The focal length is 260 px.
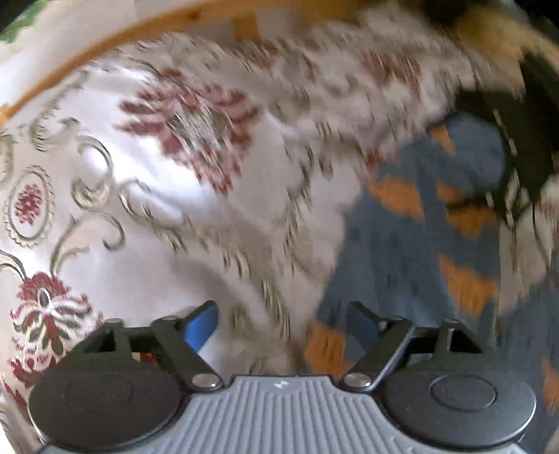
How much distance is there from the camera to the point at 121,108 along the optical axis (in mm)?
204

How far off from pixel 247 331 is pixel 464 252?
0.240 metres

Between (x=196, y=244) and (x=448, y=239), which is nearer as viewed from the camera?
(x=196, y=244)

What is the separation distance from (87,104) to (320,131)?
10.63 inches

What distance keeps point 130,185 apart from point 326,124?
22.5 centimetres

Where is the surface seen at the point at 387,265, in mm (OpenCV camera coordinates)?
(102, 23, 238)

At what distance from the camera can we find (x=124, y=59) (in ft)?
0.768

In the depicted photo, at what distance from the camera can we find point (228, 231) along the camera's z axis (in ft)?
0.731

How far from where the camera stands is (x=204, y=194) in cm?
22.8

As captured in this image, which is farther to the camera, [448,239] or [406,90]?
[406,90]

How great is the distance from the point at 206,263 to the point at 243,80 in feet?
0.848

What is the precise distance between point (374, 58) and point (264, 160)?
314mm

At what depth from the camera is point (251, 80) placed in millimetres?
304

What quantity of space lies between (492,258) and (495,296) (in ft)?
0.153

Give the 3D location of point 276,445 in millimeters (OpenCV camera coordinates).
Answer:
(-1, 39, 38)

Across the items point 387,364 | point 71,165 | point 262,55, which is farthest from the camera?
point 262,55

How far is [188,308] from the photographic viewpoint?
162mm

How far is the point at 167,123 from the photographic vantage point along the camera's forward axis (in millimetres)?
229

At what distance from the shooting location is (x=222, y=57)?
29.9 cm

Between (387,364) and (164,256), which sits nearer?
(387,364)

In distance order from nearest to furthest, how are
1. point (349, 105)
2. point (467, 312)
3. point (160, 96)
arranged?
point (467, 312)
point (160, 96)
point (349, 105)

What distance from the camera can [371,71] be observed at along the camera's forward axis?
0.347 meters

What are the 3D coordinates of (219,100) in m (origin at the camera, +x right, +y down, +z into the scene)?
(-0.074, -0.169, 0.269)
